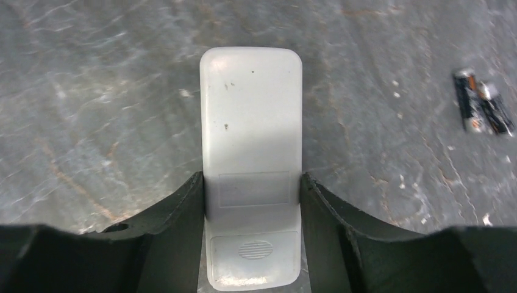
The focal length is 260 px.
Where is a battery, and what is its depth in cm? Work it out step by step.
Position in the image: (496, 113)
Endpoints: (485, 113), (504, 105)
Size in pixels = √((504 − 485)² + (113 − 105)²) = 21 px
Real size ≈ 1.3 cm
Distance = focal length × real size / size in pixels = 260 × 1.3 / 21 = 16.1 cm
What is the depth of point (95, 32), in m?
0.14
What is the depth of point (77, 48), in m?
0.14
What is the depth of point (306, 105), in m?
0.16
